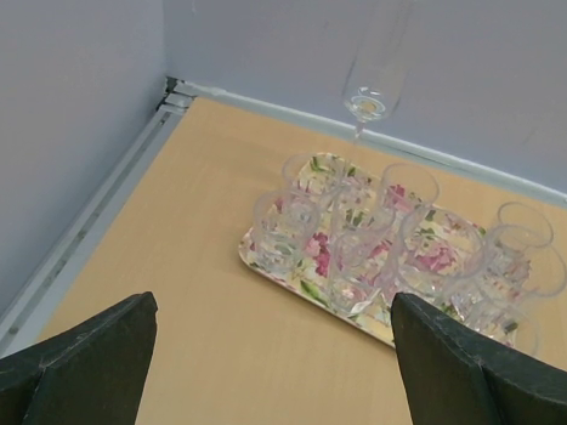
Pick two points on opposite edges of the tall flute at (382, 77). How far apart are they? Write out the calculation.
True size ≈ 5.4 cm
Endpoints: (350, 67), (402, 84)
Size in the image = √((402 − 350)² + (84 − 67)²) = 55 px
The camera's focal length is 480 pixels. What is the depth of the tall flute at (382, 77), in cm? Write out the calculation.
Distance = focal length × true size / size in the image = 480 × 5.4 / 55 = 47.1 cm
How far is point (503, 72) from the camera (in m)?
0.576
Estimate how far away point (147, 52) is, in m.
0.608
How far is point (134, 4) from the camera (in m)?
0.540
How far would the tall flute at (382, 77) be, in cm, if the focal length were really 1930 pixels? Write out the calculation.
Distance = focal length × true size / size in the image = 1930 × 5.4 / 55 = 189.5 cm
